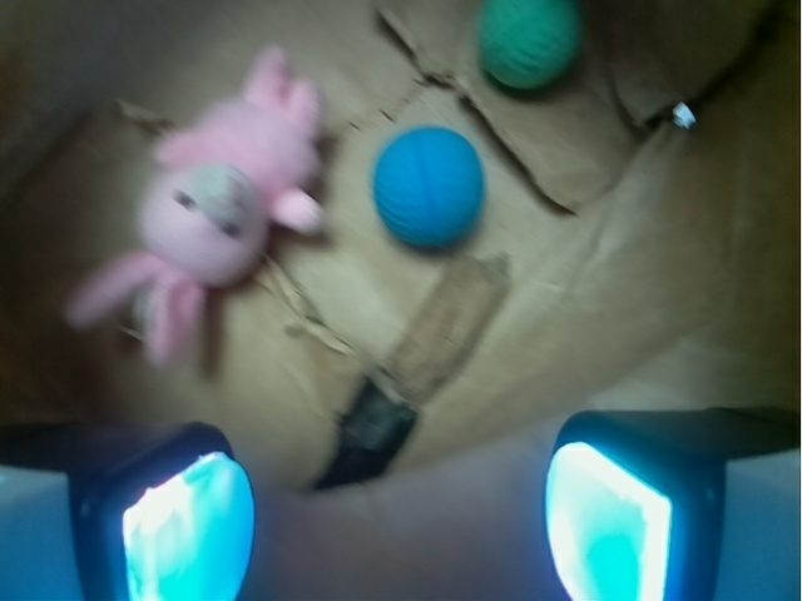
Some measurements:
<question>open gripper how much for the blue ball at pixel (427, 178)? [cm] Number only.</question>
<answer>3.7</answer>
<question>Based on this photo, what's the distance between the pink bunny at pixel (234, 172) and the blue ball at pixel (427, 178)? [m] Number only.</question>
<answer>0.058</answer>
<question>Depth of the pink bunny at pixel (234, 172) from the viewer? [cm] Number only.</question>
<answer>11.9</answer>
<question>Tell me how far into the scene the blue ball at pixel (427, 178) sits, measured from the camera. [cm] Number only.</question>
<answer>13.0</answer>
